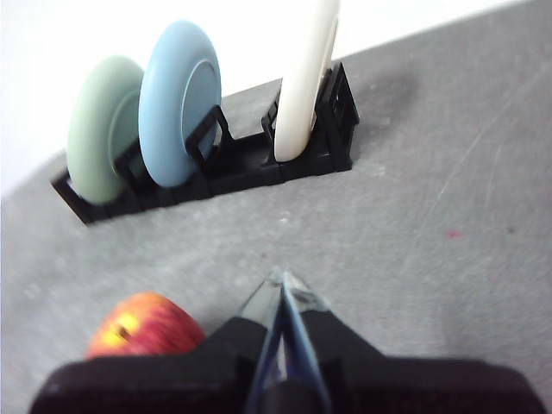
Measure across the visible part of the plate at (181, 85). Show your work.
True size: about 17.5 cm
Edges: (150, 175), (203, 32)
Apparent size = sqrt((203 - 150)^2 + (175 - 32)^2) = 153 px
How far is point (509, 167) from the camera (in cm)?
32.1
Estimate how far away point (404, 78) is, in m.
0.545
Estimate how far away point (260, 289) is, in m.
0.114
